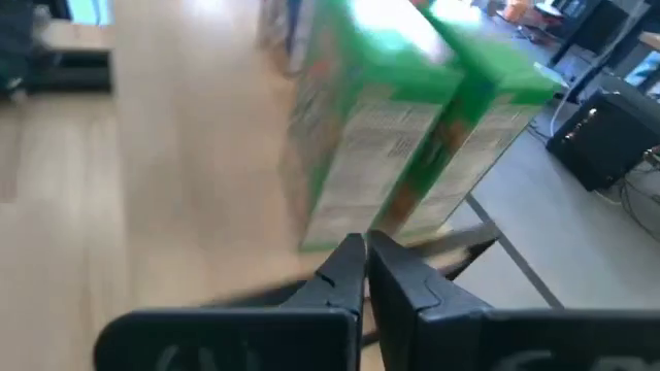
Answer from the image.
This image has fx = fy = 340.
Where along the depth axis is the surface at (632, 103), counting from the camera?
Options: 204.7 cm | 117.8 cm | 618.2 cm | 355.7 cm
204.7 cm
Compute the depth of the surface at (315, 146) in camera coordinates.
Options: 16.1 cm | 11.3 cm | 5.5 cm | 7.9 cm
16.1 cm
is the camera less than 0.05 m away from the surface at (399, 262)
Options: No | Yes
No
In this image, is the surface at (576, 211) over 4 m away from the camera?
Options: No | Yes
No
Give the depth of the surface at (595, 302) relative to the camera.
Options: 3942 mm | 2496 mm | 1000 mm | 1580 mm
1580 mm
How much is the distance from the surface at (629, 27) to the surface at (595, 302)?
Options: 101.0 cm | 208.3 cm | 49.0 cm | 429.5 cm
208.3 cm
